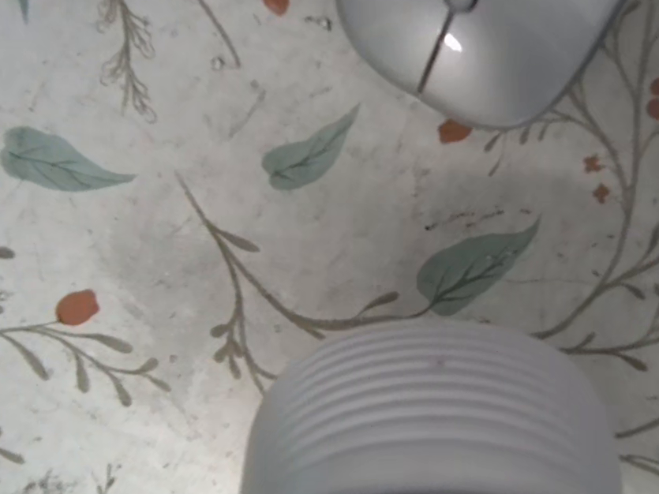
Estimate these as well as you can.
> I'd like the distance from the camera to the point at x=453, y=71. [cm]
10.1 cm
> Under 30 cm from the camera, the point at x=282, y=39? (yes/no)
yes
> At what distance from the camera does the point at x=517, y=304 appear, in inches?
4.6 in
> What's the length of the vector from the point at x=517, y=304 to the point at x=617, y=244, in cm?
2.6 cm
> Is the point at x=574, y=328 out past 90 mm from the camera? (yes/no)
yes
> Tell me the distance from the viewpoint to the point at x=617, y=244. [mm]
111 mm
